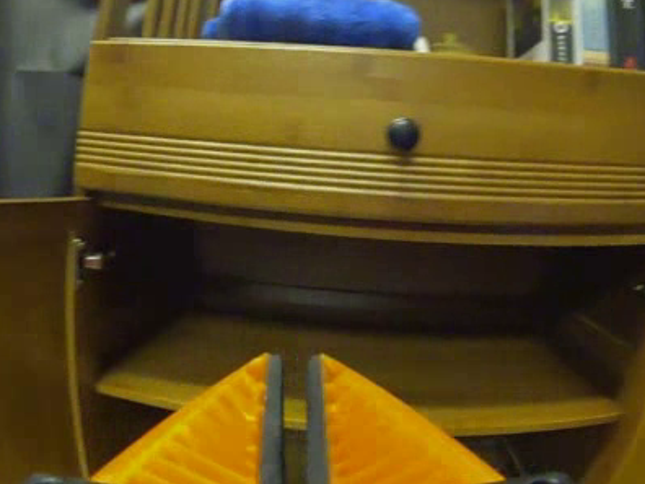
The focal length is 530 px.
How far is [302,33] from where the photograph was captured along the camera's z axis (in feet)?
1.299

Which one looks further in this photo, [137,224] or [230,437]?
[137,224]

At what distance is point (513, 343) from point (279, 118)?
1.606ft

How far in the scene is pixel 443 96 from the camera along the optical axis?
375 mm

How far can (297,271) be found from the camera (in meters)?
0.762

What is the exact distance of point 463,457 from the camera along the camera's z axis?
10.1 cm

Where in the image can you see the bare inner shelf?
[380,374]

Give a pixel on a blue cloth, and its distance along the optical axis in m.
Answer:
(315, 18), 0.392 m

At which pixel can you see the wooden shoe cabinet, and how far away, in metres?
[380, 129], 0.383 metres

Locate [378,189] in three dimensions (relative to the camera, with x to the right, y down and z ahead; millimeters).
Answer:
(43, -44, 390)

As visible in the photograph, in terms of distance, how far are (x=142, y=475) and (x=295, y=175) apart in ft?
1.065

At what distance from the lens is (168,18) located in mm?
572

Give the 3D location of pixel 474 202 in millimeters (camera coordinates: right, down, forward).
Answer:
(116, -30, 386)

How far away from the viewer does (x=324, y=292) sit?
0.763 metres

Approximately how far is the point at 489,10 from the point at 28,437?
2.737ft

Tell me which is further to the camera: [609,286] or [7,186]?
[7,186]

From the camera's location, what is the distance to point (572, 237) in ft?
1.282

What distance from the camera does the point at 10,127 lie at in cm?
73.1

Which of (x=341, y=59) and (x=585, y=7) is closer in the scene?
(x=341, y=59)

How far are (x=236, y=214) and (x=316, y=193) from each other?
70 mm
